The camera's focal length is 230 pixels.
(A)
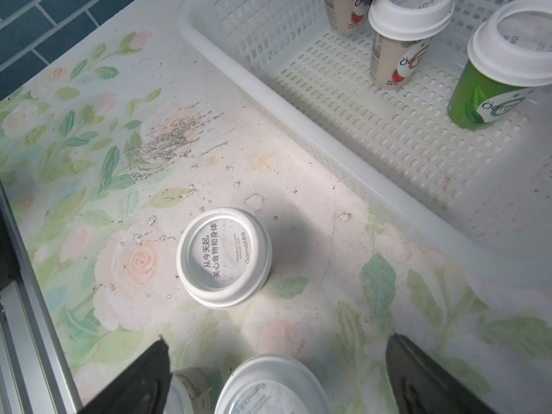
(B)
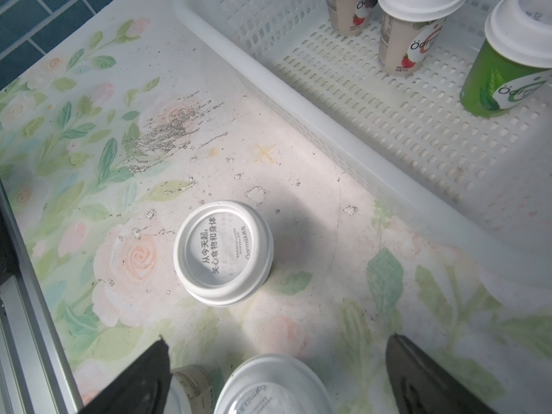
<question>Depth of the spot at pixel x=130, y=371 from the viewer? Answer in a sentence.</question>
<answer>The distance from the camera to the spot at pixel x=130, y=371 comes out to 7.4 centimetres.</answer>
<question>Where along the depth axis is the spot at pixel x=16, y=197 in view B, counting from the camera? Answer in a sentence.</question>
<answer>The spot at pixel x=16, y=197 in view B sits 31.6 centimetres from the camera.</answer>
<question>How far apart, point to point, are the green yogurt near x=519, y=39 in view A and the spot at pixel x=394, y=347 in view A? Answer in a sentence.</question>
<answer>The actual distance between the green yogurt near x=519, y=39 in view A and the spot at pixel x=394, y=347 in view A is close to 24.7 centimetres.</answer>
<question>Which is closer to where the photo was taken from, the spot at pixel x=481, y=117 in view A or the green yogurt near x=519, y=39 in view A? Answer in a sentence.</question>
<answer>When the spot at pixel x=481, y=117 in view A and the green yogurt near x=519, y=39 in view A are compared by distance to the camera, the closer is the green yogurt near x=519, y=39 in view A.</answer>
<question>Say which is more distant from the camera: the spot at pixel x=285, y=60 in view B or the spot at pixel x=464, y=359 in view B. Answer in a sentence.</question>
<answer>As for the spot at pixel x=285, y=60 in view B and the spot at pixel x=464, y=359 in view B, the farther away is the spot at pixel x=285, y=60 in view B.</answer>
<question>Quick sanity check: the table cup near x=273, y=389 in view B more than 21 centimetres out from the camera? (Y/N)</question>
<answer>N</answer>
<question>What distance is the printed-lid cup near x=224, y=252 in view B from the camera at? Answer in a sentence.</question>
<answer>Relative to the camera, the printed-lid cup near x=224, y=252 in view B sits at a depth of 16.4 centimetres.</answer>
